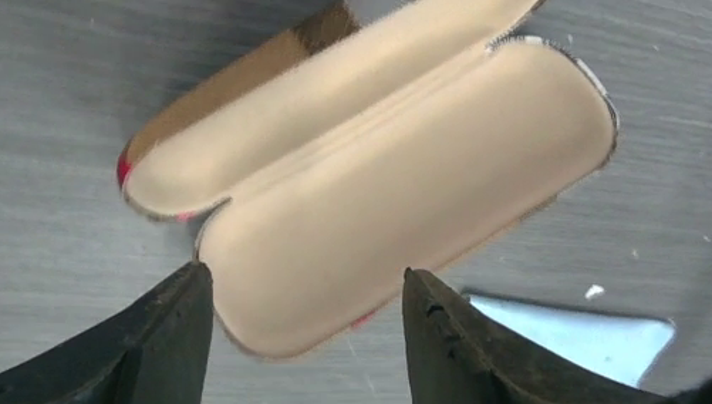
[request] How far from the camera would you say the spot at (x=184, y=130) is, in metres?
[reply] 0.165 m
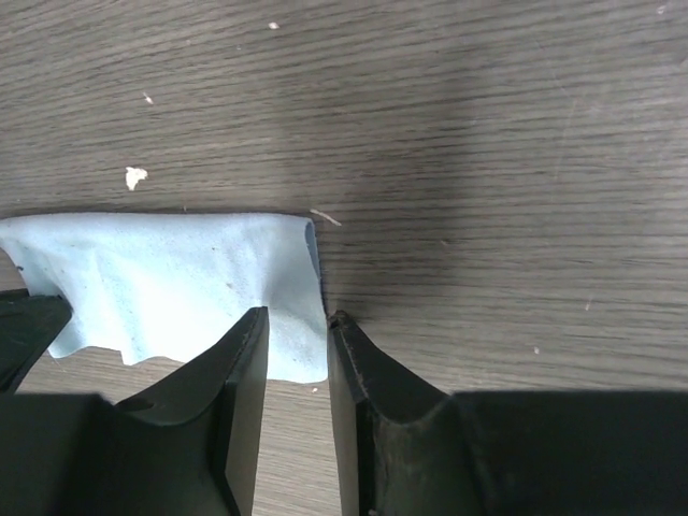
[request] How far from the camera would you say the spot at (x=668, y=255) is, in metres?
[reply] 0.113 m
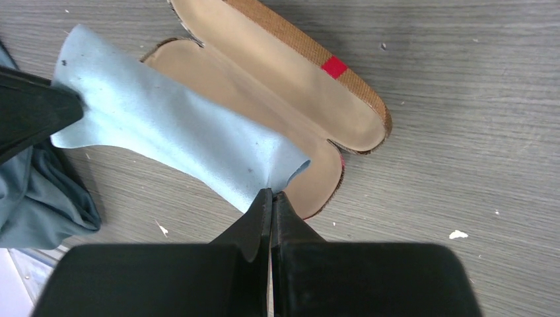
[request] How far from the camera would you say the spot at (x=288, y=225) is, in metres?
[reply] 0.094 m
